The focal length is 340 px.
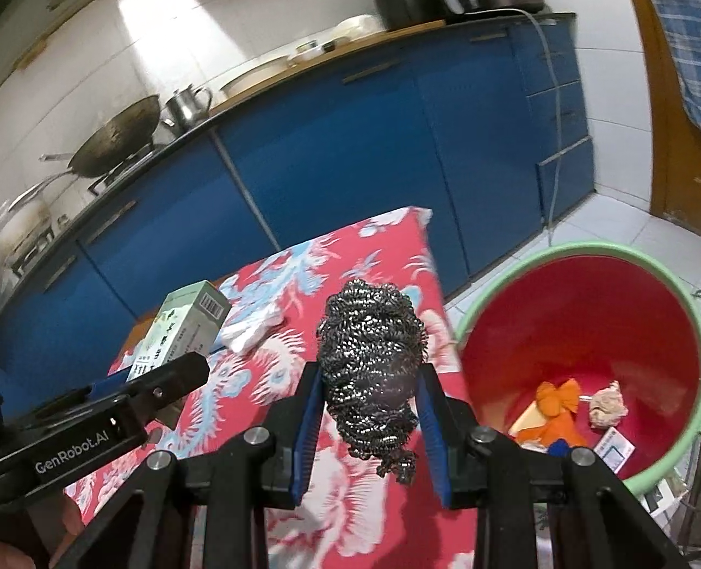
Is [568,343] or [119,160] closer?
[568,343]

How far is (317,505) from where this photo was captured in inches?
7.43

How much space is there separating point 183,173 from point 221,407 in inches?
19.74

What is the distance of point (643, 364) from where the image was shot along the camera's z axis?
266 millimetres

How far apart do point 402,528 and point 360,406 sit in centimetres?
11.8

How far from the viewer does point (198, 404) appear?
1.039 ft

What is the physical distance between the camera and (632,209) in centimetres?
95.9

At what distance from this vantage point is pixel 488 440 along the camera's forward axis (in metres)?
0.070

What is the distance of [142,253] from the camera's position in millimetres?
624

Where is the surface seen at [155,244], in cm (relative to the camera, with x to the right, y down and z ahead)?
(-42.1, -8.5, 62.9)

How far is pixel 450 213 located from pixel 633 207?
2.848 ft

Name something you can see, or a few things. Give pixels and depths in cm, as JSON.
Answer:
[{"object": "steel scourer", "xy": [370, 356], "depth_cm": 11.2}]

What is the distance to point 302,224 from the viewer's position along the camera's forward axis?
29.32 inches

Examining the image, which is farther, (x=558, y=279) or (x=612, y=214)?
(x=612, y=214)

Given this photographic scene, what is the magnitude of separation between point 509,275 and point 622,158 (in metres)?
1.177

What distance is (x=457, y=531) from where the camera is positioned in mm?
142

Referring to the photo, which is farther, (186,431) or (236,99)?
(236,99)

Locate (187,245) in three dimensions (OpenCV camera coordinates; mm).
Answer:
(-353, -85, 661)
